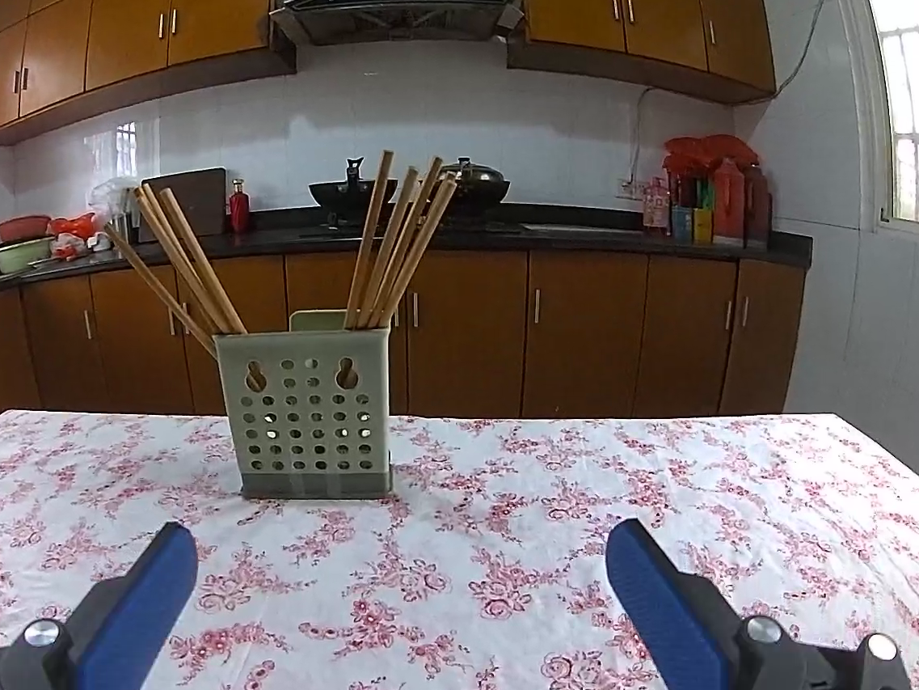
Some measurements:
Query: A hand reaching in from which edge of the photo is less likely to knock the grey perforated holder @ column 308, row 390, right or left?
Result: right
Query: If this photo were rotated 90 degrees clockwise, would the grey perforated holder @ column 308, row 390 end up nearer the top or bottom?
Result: top
